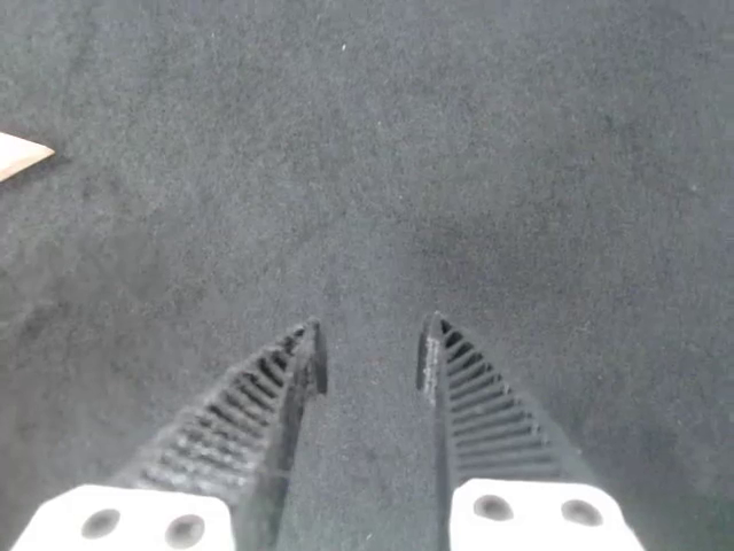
Between the spot at pixel (389, 149) and the spot at pixel (467, 406), the more distant from the lens is the spot at pixel (389, 149).
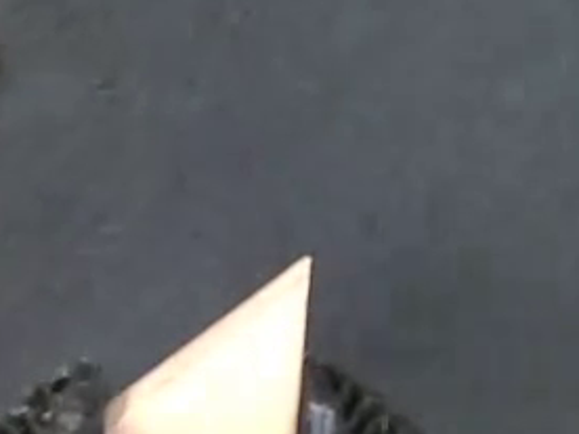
Between the spot at pixel (179, 124) and the spot at pixel (533, 363), the more distant from the lens is the spot at pixel (533, 363).
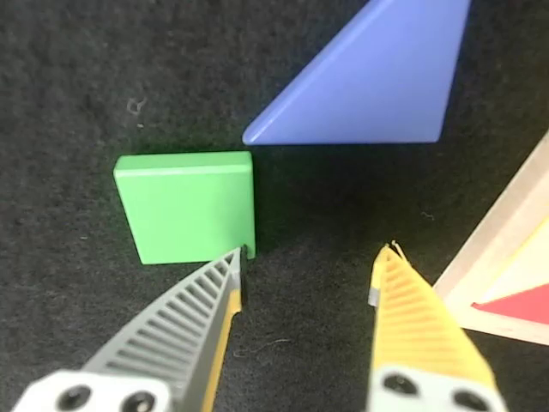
Between the green square @ (184, 207) and the spot at pixel (35, 266), the more distant from the lens is the spot at pixel (35, 266).
